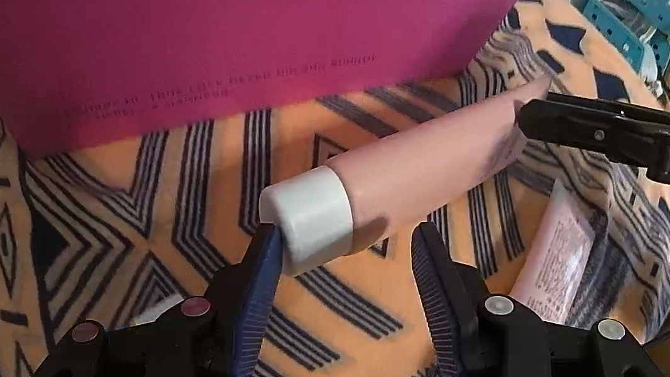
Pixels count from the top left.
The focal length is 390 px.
Q1. Give me the range from the camera to the pink tube at x=376, y=189. Use inches. Leave out the unit.
A1. 5.1

Q2. Judging by the image, how wide do you think the pink tube at x=376, y=189 is in inches? Leave out the unit.
A2. 1.3

